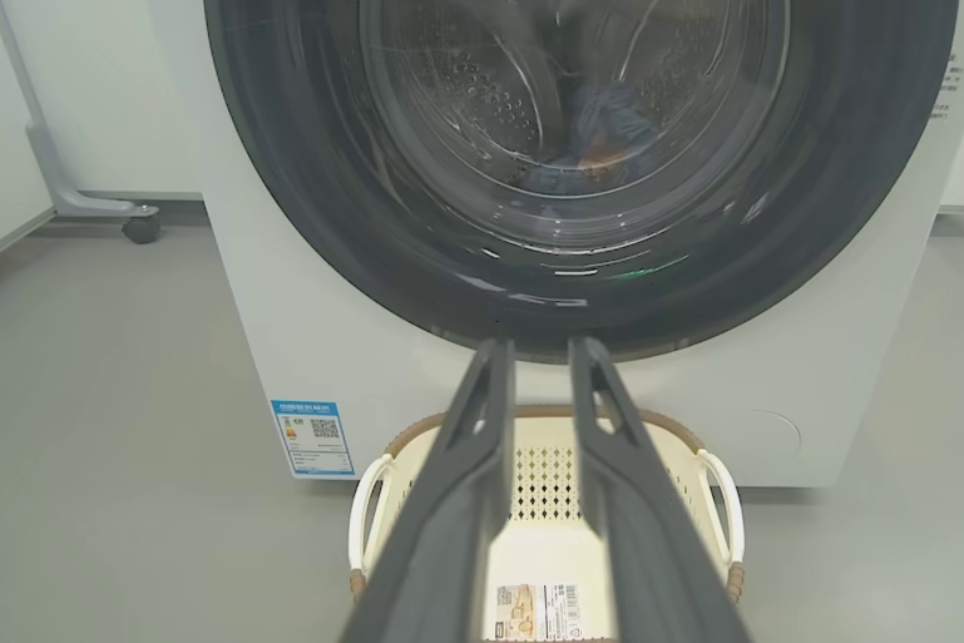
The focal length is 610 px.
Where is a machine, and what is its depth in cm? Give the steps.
Pixel: (577, 39)
Opposite edges: (188, 144), (957, 144)
Size in the image = 957 - 188 = 769 px
Real size ~ 59.2 cm
Distance = focal length * real size / size in the image = 610 * 59.2 / 769 = 47.0 cm
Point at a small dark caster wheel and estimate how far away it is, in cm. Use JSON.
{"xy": [143, 227], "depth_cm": 106.8}
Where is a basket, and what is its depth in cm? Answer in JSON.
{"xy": [549, 553], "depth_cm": 60.4}
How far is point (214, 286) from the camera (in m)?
1.008
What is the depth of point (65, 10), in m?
0.891
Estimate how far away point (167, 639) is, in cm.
52.6
